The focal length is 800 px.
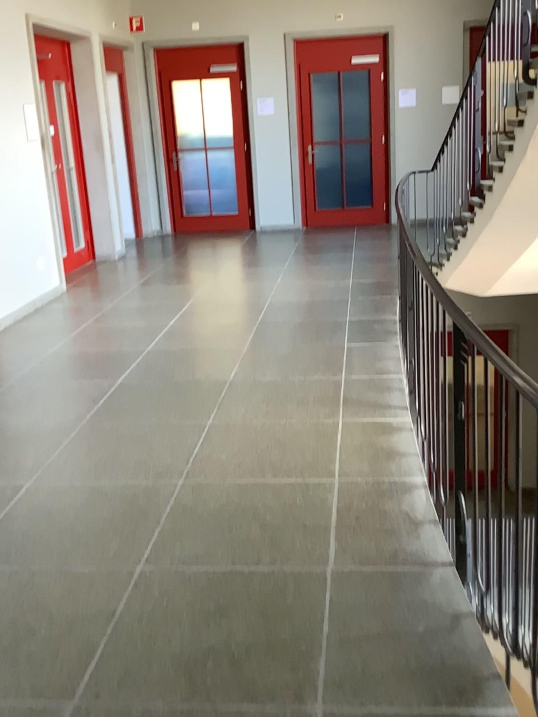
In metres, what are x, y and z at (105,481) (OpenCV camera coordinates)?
(-0.72, 0.54, 3.59)

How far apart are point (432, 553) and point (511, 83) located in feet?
9.22

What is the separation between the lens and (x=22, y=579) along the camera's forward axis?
9.43 ft

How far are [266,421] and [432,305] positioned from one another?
3.94 ft

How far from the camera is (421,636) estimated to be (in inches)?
97.0

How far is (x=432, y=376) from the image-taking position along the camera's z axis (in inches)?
129

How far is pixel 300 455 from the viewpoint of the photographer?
3771 millimetres

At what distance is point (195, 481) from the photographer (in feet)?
11.7

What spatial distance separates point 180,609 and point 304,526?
0.66 m

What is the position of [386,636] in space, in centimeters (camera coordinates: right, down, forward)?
(36, 84, 247)

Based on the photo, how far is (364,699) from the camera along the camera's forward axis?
2.23 meters

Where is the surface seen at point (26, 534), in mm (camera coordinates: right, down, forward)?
(-939, 680, 3170)

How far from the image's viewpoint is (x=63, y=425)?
167 inches

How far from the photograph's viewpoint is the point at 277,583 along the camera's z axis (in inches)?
109

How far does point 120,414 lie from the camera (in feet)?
14.3
